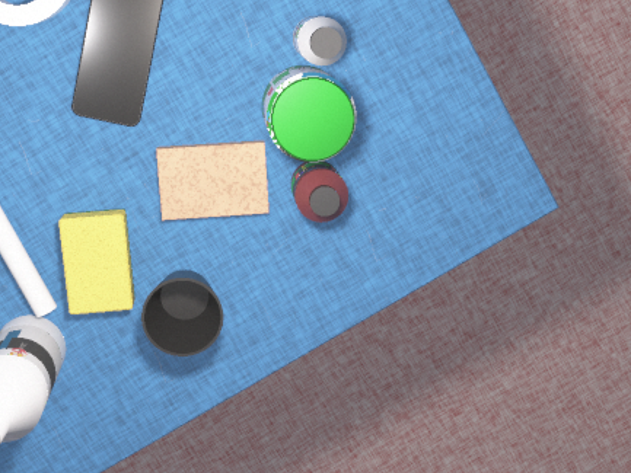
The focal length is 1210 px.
Report the depth value at the bottle at (319, 191). Report lengths in cm. Round it. Tell me briefly.
=> Seen from the camera, the bottle at (319, 191) lies at a depth of 121 cm.
Report the depth value at the phone at (117, 50). Report lengths in cm. Round it. Tell me briefly.
=> Seen from the camera, the phone at (117, 50) lies at a depth of 127 cm.
Report the depth value at pixel (127, 45). Report lengths in cm. Round it. Tell me briefly.
=> Seen from the camera, pixel (127, 45) lies at a depth of 127 cm.
Report the depth value at the jar at (308, 114). Report lengths in cm. Round it. Tell me briefly.
=> Seen from the camera, the jar at (308, 114) lies at a depth of 116 cm.
Report the depth value at the box at (213, 179). Report lengths in cm. Round it. Tell me briefly.
=> Seen from the camera, the box at (213, 179) lies at a depth of 129 cm.
